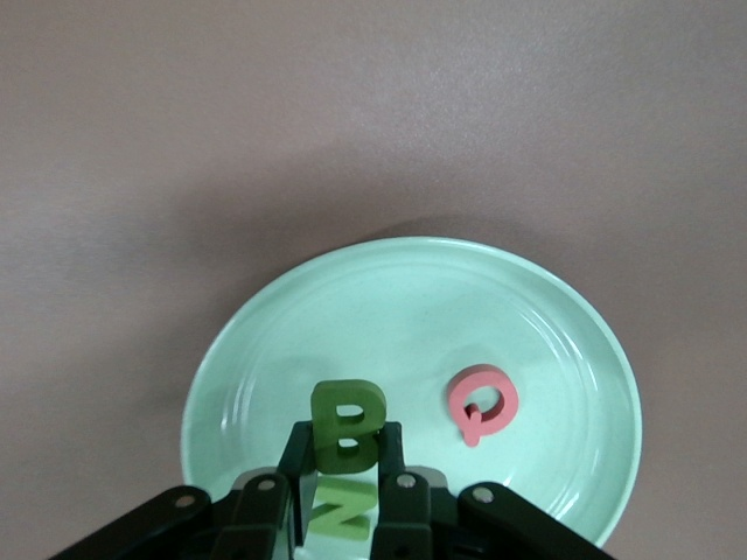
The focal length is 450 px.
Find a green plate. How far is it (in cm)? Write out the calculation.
Position in the image: (395, 314)
Edge pixels: (207, 354), (638, 405)
Span in pixels = sqrt((638 - 207)^2 + (405 - 354)^2) = 434 px
Physical span: about 17.9 cm
Distance from the camera = focal length * physical span / span in pixels = 450 * 17.9 / 434 = 18.6 cm
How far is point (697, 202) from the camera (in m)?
0.20
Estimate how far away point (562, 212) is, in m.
0.20
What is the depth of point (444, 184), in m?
0.19
